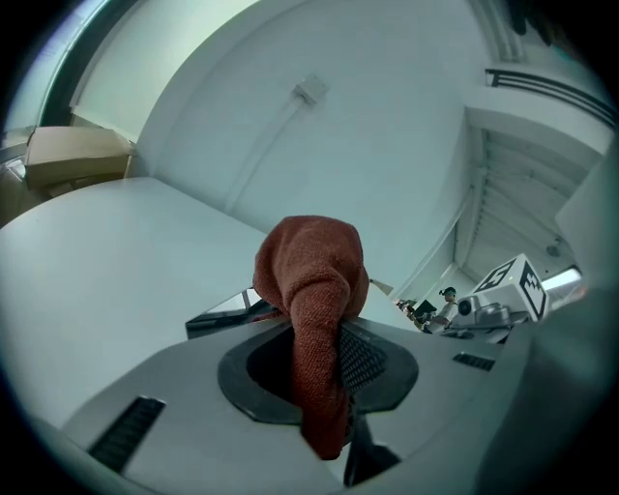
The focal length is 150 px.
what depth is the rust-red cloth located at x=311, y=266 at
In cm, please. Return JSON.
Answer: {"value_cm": 9.2}
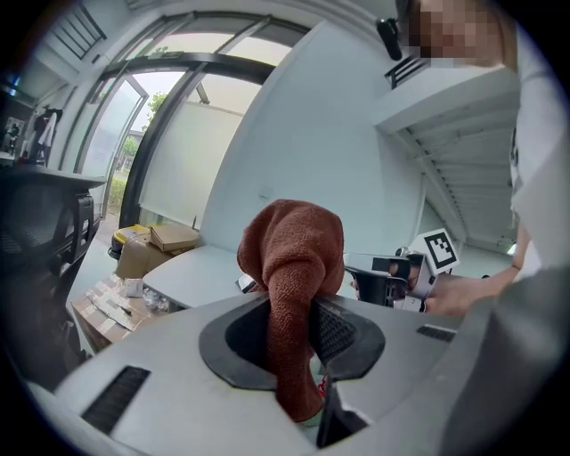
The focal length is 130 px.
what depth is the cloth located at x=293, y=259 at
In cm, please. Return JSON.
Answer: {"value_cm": 8.7}
